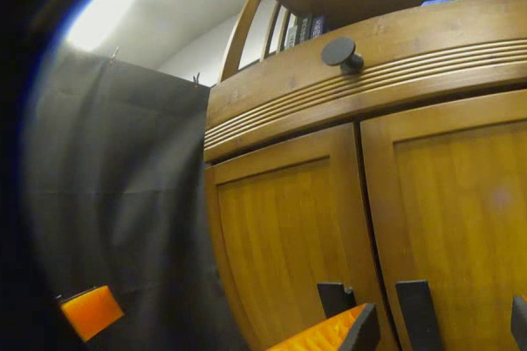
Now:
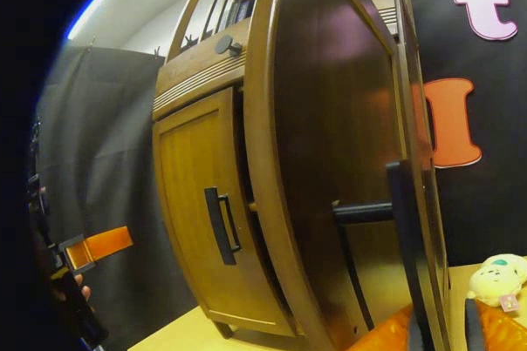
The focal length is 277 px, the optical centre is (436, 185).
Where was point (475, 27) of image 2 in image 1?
out of view
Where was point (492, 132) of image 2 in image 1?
out of view
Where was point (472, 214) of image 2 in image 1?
out of view
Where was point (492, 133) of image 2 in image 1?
out of view
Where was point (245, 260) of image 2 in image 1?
hidden
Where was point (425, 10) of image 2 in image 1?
hidden
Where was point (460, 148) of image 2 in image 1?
out of view
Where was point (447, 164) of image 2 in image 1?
out of view
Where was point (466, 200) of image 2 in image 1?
out of view
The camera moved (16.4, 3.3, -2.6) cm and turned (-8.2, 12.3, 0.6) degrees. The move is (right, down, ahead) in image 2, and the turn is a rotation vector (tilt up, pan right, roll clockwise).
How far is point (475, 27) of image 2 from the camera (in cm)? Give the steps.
Match in image 1: out of view, so can't triangulate
Depth: about 85.0 cm
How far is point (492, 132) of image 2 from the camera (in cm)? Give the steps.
Match in image 1: out of view, so can't triangulate
Depth: about 89.5 cm
